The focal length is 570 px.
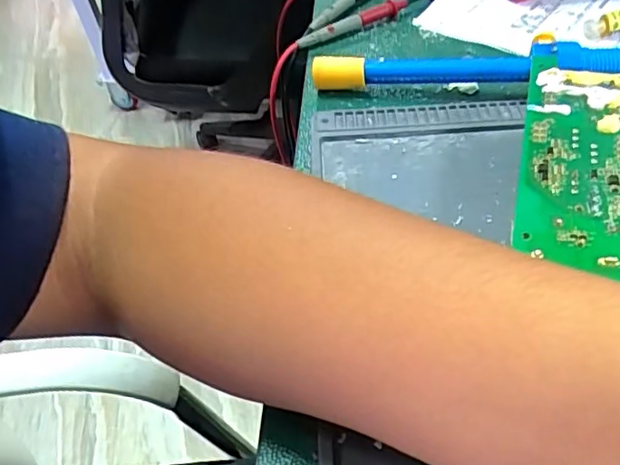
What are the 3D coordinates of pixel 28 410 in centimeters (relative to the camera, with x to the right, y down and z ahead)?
(-50.8, 32.9, 114.6)

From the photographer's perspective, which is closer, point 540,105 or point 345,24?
point 540,105

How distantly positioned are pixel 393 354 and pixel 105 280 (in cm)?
13.0

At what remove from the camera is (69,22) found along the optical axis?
2.585 meters

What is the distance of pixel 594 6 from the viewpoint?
442mm

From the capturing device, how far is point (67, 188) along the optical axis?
0.775ft

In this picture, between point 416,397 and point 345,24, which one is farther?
point 345,24

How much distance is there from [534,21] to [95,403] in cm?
101.6

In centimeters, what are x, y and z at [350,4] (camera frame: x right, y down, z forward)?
(3.5, -18.8, 48.3)

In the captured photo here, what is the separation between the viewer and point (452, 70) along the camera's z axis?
353mm

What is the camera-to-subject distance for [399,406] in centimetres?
15.3

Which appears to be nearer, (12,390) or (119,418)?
(12,390)

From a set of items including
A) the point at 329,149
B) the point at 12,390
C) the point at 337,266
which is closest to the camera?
the point at 337,266

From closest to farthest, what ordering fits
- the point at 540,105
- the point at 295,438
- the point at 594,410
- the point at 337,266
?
the point at 594,410 < the point at 337,266 < the point at 295,438 < the point at 540,105

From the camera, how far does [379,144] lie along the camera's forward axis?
335 mm

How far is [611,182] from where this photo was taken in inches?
9.08

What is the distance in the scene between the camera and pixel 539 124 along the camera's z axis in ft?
0.868

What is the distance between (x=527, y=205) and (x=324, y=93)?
19.2 centimetres

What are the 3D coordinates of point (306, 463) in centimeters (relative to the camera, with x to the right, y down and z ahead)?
(-0.1, 8.3, 20.5)

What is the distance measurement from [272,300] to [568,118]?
0.181 m

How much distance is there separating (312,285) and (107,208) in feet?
0.325

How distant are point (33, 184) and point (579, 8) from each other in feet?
1.367

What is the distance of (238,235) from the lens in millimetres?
192
